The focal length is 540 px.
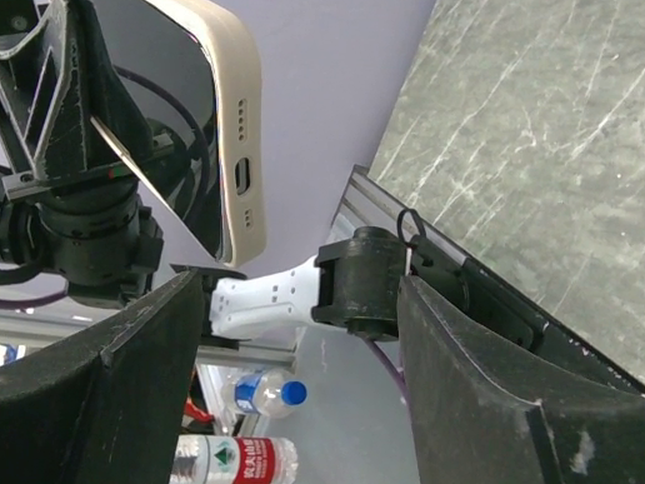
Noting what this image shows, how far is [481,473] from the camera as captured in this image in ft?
0.236

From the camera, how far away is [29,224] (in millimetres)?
318

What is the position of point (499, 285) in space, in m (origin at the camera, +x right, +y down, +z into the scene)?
(0.156, 0.038, 0.482)

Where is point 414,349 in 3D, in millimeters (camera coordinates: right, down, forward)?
(20, 23, 119)

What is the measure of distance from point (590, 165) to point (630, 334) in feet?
0.437

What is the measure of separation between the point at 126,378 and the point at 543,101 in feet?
1.551

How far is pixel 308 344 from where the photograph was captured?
30.72 inches

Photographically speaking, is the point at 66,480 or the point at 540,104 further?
the point at 540,104

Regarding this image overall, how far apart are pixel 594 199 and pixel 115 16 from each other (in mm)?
370

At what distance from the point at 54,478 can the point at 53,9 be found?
7.39 inches

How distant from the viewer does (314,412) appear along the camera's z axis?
72.7cm

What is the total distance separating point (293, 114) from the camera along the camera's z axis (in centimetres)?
69.7

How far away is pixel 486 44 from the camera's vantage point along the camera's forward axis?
22.15 inches

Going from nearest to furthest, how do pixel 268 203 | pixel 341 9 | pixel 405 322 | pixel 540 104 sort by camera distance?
pixel 405 322, pixel 540 104, pixel 341 9, pixel 268 203

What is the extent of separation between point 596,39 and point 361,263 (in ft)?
0.877

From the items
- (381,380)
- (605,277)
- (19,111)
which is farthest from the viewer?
(381,380)

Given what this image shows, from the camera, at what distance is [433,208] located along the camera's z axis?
59.2 centimetres

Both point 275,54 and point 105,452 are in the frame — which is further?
point 275,54

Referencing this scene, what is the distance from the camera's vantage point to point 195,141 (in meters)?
0.148

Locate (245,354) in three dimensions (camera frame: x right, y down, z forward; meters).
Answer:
(-0.111, 0.161, 0.787)

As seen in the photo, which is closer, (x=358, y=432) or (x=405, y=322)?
(x=405, y=322)

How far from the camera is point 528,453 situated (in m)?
0.056

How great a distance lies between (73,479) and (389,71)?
69.4cm
